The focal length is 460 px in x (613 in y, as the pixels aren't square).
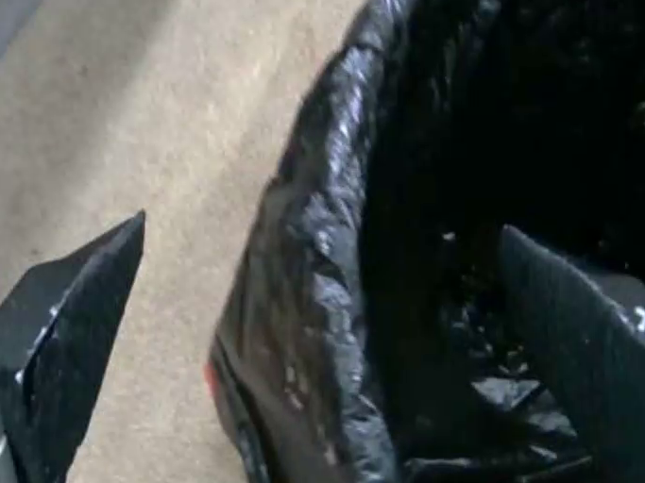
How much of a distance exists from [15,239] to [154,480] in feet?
0.681

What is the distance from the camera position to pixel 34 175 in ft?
1.357

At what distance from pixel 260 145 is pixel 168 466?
9.38 inches

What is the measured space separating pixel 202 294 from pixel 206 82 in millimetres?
179

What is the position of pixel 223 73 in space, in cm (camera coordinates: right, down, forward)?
(-10.5, -13.4, 48.3)

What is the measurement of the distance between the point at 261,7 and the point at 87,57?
19.4 centimetres

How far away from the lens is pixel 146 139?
442 mm

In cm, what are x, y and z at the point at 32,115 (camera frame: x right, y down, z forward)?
(-28.9, -9.4, 43.5)

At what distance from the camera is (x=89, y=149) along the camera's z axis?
16.96 inches

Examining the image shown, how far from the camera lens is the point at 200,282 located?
1.313 feet

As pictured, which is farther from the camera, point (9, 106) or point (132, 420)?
point (9, 106)

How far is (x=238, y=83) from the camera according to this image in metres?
0.482

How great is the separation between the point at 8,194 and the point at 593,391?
0.469 m

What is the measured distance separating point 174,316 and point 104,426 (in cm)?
8.5

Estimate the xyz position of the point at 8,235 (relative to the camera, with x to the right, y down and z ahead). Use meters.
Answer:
(-0.283, -0.004, 0.392)

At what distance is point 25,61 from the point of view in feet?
1.492

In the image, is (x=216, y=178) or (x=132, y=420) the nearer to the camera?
(x=132, y=420)

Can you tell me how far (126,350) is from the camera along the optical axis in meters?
0.375

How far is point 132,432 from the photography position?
0.354 m

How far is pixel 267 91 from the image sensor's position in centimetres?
48.3
